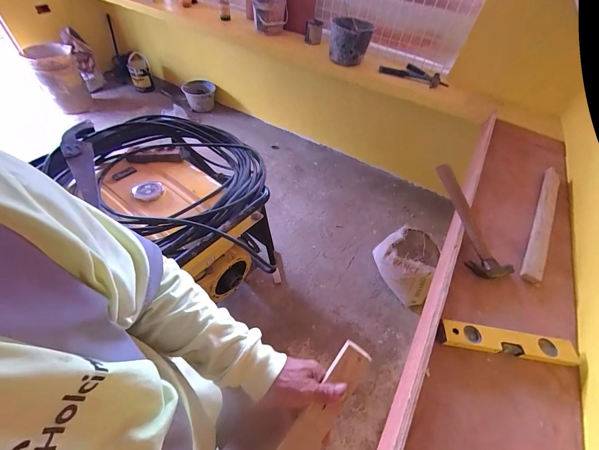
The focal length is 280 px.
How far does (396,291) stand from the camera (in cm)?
141.6

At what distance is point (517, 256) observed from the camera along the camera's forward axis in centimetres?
77.2

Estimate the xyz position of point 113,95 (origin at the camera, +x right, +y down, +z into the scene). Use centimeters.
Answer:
(-154.0, -107.6, 228.4)

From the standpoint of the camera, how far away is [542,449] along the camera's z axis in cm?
50.0

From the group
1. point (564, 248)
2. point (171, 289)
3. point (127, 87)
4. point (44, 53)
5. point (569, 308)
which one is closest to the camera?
point (171, 289)

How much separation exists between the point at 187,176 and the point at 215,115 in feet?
4.749

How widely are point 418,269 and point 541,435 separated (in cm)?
81.1

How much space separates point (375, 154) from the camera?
2145mm

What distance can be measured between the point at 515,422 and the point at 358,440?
0.743 m

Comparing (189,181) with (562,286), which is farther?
(189,181)

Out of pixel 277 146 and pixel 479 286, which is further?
pixel 277 146

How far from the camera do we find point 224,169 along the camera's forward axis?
4.342 feet

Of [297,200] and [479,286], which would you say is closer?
[479,286]

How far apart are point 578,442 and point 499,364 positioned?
15.8cm

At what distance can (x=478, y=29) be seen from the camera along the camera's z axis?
1245mm

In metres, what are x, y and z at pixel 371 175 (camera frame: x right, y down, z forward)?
(0.545, -0.377, 2.095)

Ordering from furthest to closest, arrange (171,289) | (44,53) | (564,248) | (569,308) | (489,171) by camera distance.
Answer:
(44,53), (489,171), (564,248), (569,308), (171,289)

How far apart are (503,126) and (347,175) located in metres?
1.040

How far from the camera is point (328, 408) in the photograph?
0.368m

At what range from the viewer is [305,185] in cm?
196.5

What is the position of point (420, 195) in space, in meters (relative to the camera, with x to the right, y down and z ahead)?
(0.863, -0.213, 1.962)

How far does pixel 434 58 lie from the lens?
1496mm

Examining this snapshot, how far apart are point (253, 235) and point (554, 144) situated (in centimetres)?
132.3
